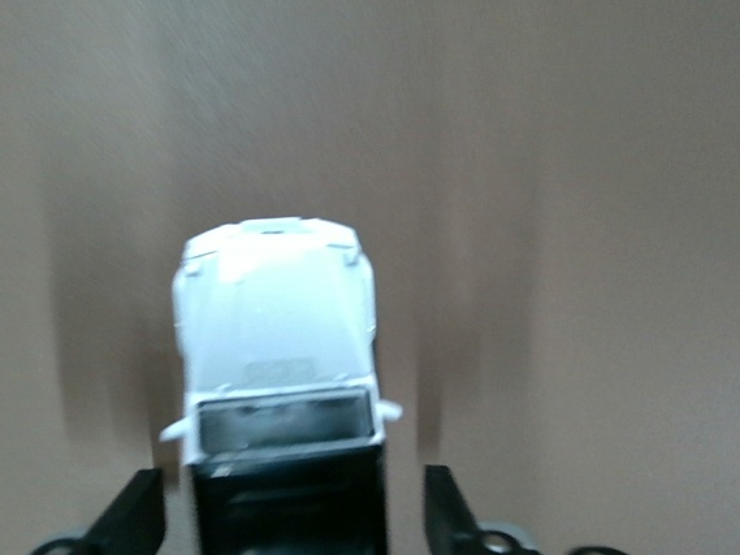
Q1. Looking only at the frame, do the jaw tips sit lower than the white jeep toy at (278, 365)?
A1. Yes.

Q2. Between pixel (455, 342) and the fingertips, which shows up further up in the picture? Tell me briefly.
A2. In the picture, pixel (455, 342) appears further up.

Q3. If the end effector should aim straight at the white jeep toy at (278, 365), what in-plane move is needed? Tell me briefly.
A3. 0 cm to the left and 5 cm up, then it's aligned.

